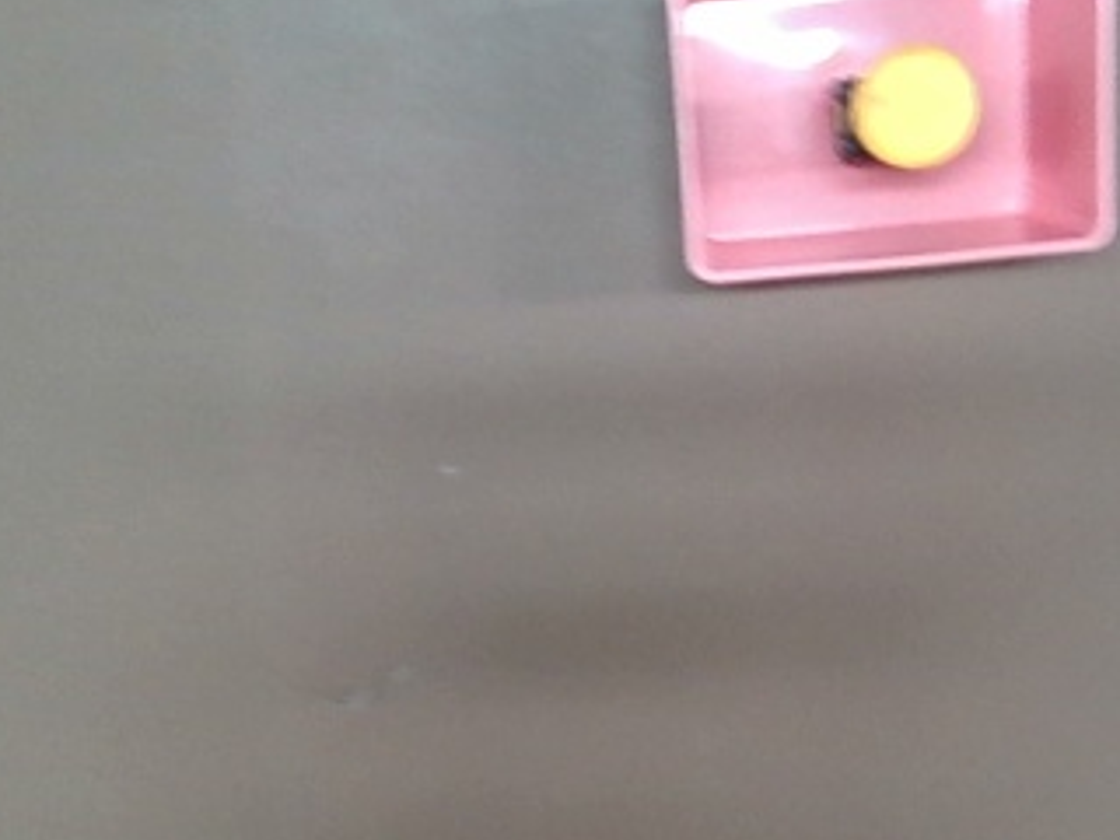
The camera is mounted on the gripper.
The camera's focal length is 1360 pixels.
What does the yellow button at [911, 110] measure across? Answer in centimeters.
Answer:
4.2
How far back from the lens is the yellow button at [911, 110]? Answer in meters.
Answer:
0.442
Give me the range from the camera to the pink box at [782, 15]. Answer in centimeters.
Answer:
51.0
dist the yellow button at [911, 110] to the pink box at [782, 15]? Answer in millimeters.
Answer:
94
